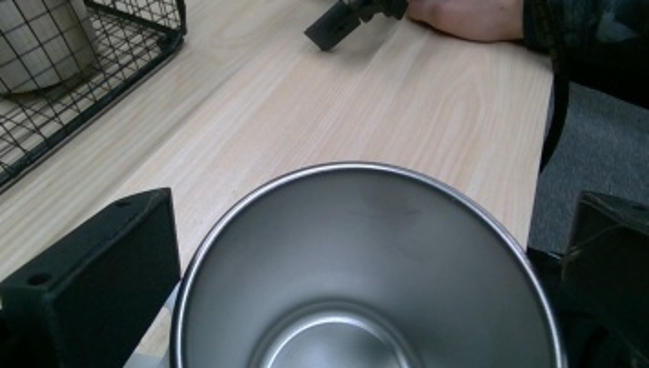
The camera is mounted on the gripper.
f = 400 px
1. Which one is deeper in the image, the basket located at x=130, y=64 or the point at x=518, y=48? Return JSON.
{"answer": "point at x=518, y=48"}
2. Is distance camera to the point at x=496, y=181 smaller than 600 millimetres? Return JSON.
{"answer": true}
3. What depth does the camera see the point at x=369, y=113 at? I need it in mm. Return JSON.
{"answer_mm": 281}
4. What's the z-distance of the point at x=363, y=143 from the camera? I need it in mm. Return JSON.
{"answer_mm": 263}
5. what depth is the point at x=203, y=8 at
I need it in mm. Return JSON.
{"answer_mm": 358}
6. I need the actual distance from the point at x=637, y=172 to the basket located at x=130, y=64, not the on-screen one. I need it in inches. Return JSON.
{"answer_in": 54.5}
